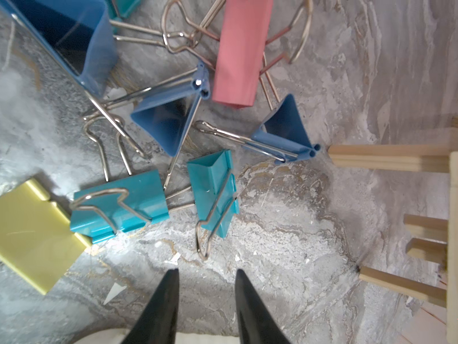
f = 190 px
Prompt: Were the wooden easel near column 418, row 160 dragged directly away from the gripper, would it drift right or left in this view?
Response: right

Prompt: During a left-to-right gripper sweep in the camera's view, is the wooden easel near column 418, row 160 reached before or after the gripper's present spot?
Response: after

